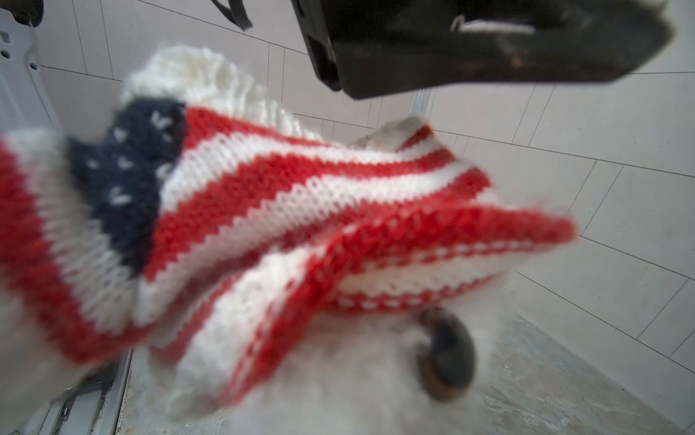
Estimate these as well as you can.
- Tell me how far into the scene the garment @ (300, 207) sits, measured from the camera. Use cm. Answer in JSON.
- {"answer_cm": 5.5}
- Could you estimate how far point (560, 286) is from the camera, in cm? Answer in JSON.
- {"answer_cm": 51.6}
- What depth does the camera see point (444, 66) at, in cm? Answer in JSON.
- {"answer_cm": 6.9}
- How distant is point (573, 256) from the garment @ (300, 207), in cm? Answer in JSON.
- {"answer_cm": 66.4}
- How far does point (552, 381) sit from point (520, 138), in cm? Answer in JSON.
- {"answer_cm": 46.7}
- What's the depth of point (573, 256) in this frame, in cm? Answer in JSON.
- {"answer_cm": 49.7}
- please estimate depth for point (533, 110)
Use cm. Answer in JSON.
- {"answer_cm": 54.1}
